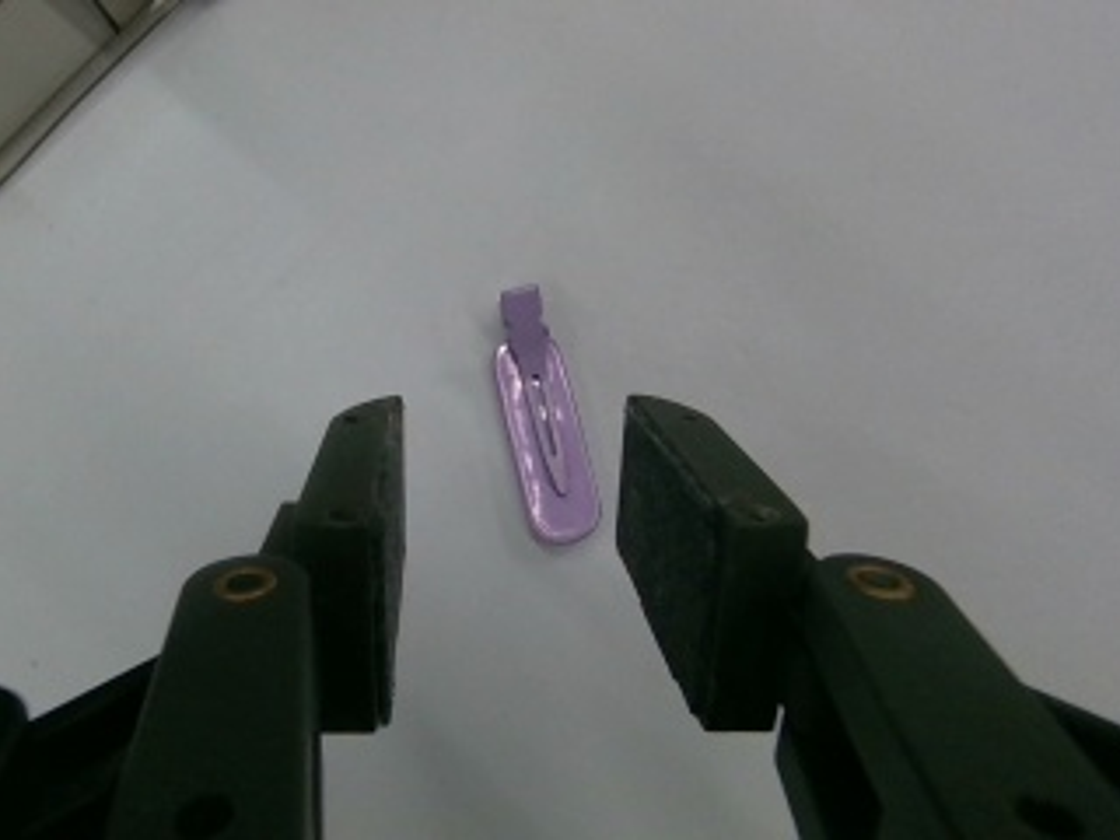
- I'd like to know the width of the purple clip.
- about 0.015 metres
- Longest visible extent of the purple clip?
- about 0.052 metres
